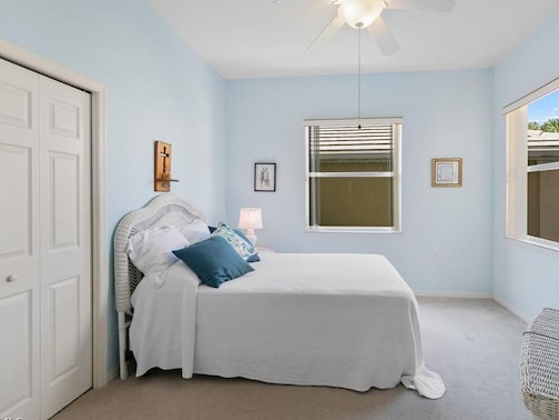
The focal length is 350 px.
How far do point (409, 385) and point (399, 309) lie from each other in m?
0.48

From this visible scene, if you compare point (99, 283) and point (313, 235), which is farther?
point (313, 235)

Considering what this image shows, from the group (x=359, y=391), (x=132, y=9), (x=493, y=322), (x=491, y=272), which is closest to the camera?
(x=359, y=391)

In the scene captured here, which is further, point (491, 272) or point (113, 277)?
point (491, 272)

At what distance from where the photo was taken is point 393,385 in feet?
7.22

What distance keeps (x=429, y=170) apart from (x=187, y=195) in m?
2.84

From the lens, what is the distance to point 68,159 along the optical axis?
2105 mm

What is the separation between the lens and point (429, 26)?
2.96m

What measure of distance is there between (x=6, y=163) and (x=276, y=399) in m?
1.91

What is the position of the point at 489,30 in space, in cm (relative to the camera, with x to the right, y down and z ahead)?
(190, -162, 301)

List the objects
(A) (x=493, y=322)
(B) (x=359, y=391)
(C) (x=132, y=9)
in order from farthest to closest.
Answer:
(A) (x=493, y=322), (C) (x=132, y=9), (B) (x=359, y=391)

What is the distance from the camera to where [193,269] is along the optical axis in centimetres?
245

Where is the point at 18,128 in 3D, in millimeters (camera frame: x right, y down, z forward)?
(-1266, -400, 1791)

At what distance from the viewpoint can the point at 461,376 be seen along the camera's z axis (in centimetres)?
236

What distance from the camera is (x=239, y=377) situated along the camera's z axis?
2.39 meters

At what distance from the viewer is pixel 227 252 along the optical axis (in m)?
2.65

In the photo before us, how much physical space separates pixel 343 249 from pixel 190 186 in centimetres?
204

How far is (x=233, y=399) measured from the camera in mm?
2189

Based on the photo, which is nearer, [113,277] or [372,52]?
[113,277]

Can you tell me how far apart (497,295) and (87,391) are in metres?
4.09

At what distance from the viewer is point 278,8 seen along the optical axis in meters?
2.73

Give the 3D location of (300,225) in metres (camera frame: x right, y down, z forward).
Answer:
(0.27, 0.19, 4.55)

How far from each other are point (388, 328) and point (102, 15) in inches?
106
